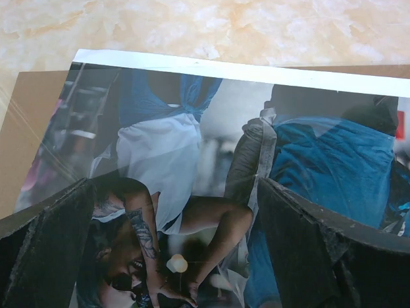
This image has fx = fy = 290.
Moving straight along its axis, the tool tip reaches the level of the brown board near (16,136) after 64 mm.
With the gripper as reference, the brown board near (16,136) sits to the left.
